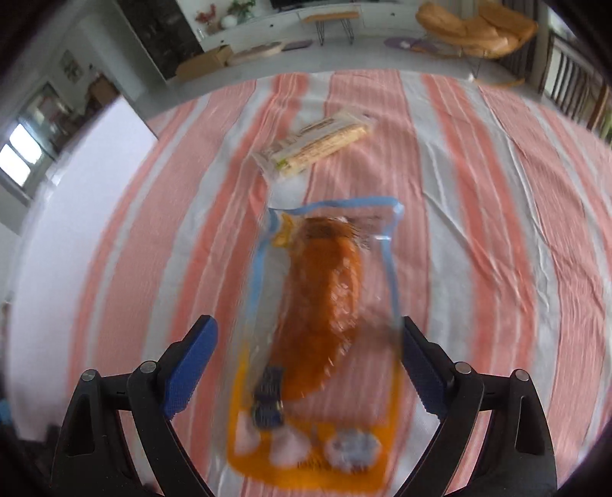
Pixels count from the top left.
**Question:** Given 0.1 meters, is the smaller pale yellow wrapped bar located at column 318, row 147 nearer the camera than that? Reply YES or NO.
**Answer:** NO.

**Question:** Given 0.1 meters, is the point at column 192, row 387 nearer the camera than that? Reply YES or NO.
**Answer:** YES.

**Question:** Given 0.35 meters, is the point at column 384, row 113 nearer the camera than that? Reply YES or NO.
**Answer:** YES.

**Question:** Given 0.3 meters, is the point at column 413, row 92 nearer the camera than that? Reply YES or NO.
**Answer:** YES.

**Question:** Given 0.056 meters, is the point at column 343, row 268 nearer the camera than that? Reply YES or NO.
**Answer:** NO.

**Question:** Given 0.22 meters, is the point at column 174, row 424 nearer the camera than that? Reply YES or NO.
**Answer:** YES.

